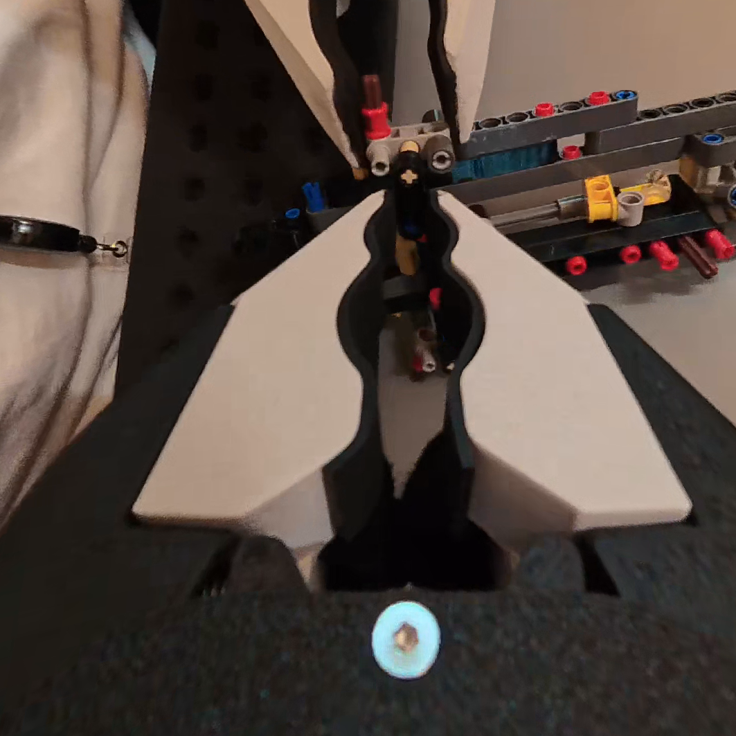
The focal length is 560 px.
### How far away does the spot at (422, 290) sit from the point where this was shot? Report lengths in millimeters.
Along the camera's viewing axis, the spot at (422, 290) is 159mm out.

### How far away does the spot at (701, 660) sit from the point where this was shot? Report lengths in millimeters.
Along the camera's viewing axis, the spot at (701, 660) is 52mm out.

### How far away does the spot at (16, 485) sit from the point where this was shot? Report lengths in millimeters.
Along the camera's viewing axis, the spot at (16, 485) is 255mm out.

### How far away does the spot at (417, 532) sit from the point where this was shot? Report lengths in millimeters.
Along the camera's viewing axis, the spot at (417, 532) is 223mm out.

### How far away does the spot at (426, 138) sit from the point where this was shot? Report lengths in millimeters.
Along the camera's viewing axis, the spot at (426, 138) is 139mm out.

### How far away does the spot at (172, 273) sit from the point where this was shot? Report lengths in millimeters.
Along the camera's viewing axis, the spot at (172, 273) is 218mm out.

